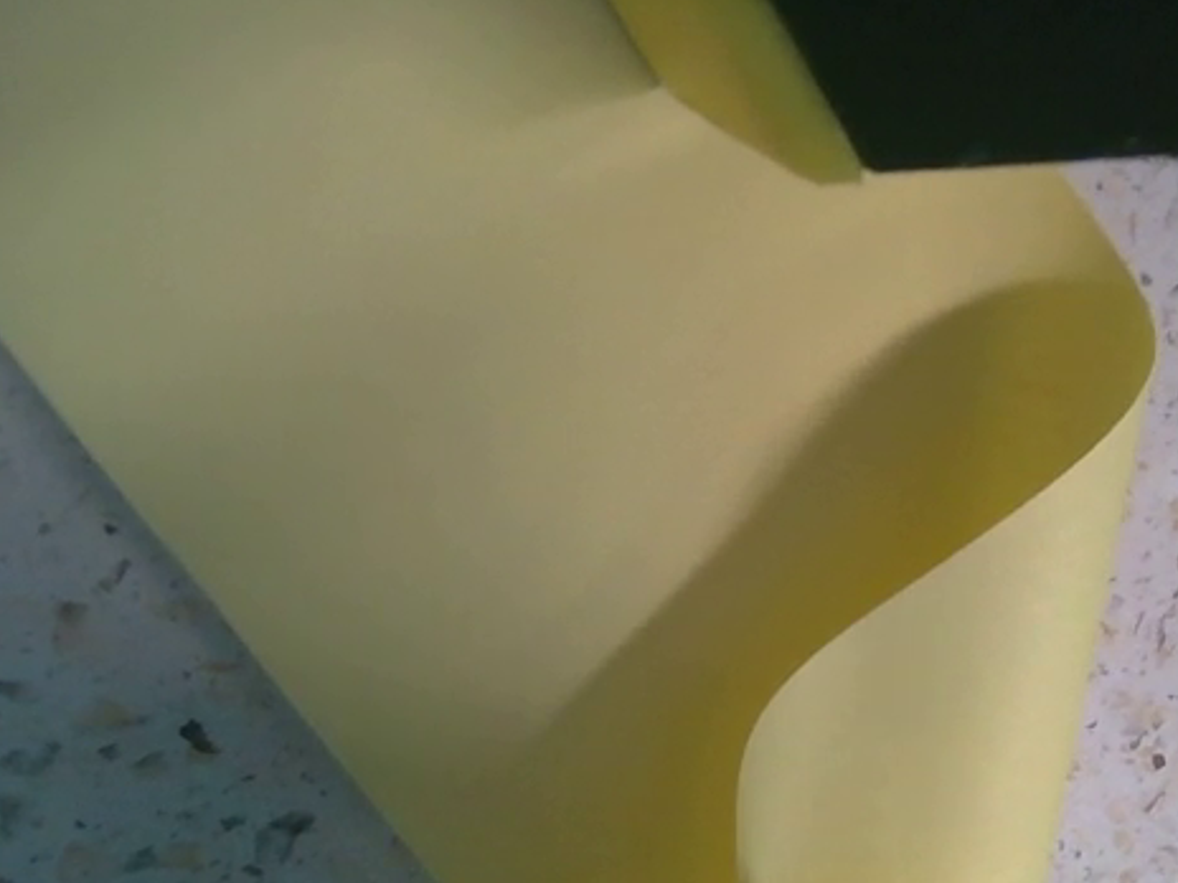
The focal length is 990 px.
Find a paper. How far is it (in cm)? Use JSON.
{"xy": [595, 455], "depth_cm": 9.3}
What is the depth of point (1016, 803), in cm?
10.8
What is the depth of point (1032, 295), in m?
0.106
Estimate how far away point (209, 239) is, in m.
0.080
